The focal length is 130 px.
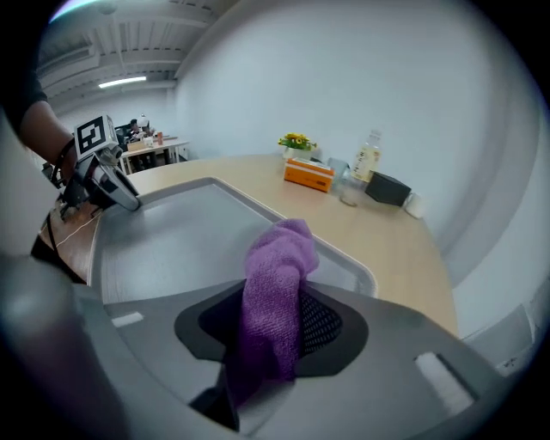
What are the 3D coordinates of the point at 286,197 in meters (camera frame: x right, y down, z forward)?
(0.035, -0.050, 0.326)

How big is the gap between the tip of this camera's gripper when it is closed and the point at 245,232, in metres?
0.093

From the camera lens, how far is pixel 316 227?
0.240 m

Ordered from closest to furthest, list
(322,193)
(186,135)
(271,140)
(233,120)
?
1. (322,193)
2. (271,140)
3. (233,120)
4. (186,135)

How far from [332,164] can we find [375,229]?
299 millimetres

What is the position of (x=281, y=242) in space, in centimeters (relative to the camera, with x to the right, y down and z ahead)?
(0.7, 2.0, 9.7)

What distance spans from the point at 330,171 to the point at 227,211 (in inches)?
12.35

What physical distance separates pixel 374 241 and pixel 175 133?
445.8 cm

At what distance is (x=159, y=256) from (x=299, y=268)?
0.547 feet

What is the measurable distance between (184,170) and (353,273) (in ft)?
1.845

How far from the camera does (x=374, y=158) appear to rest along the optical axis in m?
0.257

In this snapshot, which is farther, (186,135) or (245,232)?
(186,135)

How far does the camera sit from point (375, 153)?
25.1cm

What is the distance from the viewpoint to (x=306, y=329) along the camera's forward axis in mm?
71

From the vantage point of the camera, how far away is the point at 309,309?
0.232ft

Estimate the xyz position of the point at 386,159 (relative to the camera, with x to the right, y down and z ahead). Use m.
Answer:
(0.599, -0.303, 0.518)

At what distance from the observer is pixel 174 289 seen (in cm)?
10.3

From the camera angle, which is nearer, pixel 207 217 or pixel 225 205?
pixel 207 217

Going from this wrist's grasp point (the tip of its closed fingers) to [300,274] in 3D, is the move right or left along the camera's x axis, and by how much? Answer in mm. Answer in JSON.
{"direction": "right", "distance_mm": 27}

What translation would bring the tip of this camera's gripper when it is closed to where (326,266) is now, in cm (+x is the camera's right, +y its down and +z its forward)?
(7.7, 1.2, 4.7)

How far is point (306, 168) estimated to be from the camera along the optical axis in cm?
37.9

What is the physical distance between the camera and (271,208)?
0.897 feet

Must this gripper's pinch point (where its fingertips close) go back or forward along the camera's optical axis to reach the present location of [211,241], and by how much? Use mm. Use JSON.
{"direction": "forward", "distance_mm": 58}

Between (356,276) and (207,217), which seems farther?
(207,217)

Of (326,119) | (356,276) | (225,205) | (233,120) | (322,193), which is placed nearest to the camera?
(356,276)

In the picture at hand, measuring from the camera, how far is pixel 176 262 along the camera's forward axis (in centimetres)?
12.8

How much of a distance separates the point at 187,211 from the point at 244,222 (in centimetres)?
10.6
